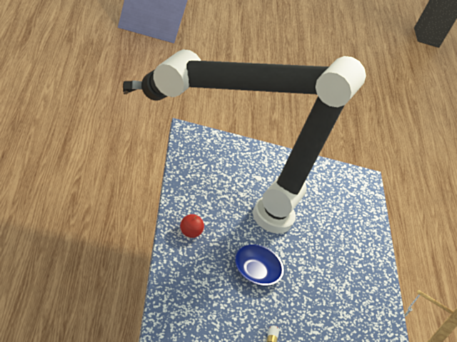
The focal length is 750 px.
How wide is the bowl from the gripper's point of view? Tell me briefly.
The true width of the bowl is 14 centimetres.
